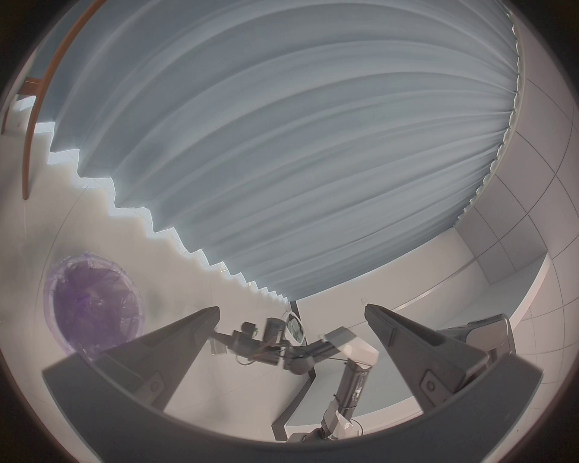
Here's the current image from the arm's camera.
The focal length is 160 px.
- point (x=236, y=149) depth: 49.5 cm
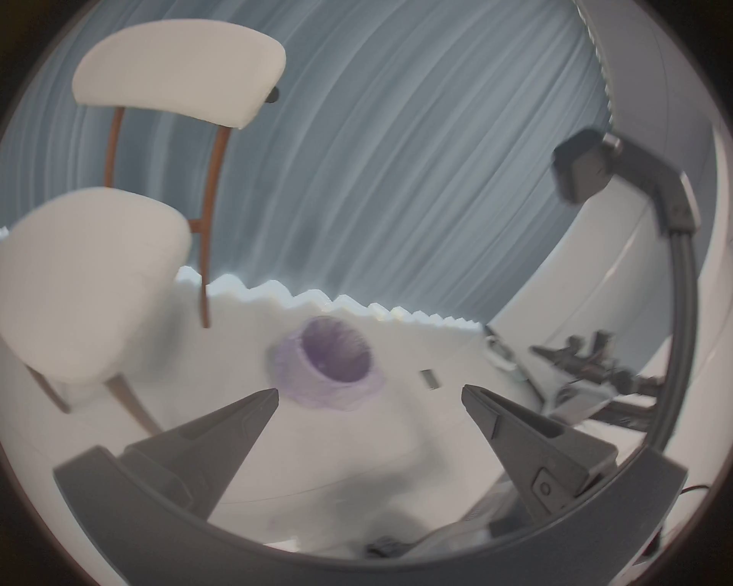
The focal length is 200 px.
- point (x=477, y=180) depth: 77.9 cm
